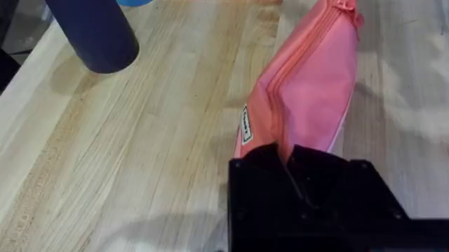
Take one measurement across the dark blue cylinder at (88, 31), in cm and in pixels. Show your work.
Physical span ≈ 6.7 cm
Edges: (70, 43), (121, 12)
Span in pixels = sqrt((121 - 70)^2 + (43 - 12)^2) = 60 px
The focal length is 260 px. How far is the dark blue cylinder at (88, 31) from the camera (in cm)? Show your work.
Distance = focal length * physical span / span in pixels = 260 * 6.7 / 60 = 29.0 cm
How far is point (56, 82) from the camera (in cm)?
31.9
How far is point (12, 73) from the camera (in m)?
1.173
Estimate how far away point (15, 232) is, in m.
0.244
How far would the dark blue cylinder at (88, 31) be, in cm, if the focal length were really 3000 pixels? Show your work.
Distance = focal length * physical span / span in pixels = 3000 * 6.7 / 60 = 335.0 cm
